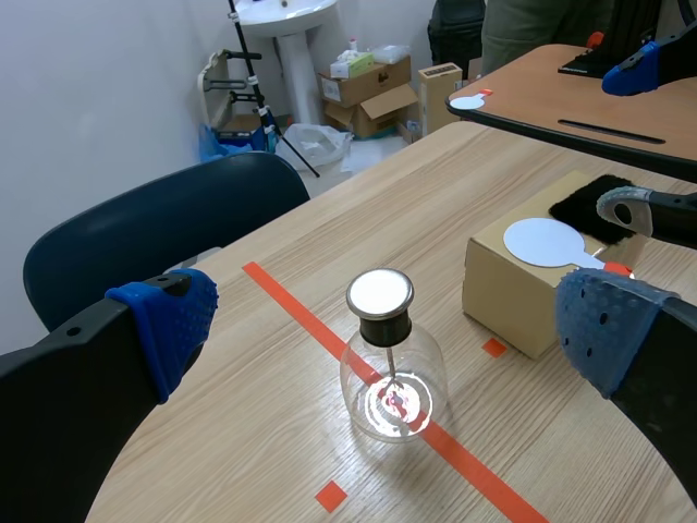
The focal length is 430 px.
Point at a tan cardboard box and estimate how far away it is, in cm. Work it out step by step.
Position in the image: (374, 114)
Endpoints: (369, 99), (377, 133)
Span in pixels = √((377 − 369)² + (133 − 99)²) = 35 px
Physical span ≈ 19.4 cm
Distance from the camera = focal length × physical span / span in pixels = 430 × 19.4 / 35 = 238.3 cm
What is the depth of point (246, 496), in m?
0.37
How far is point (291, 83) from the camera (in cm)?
237.1
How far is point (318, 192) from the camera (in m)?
2.11
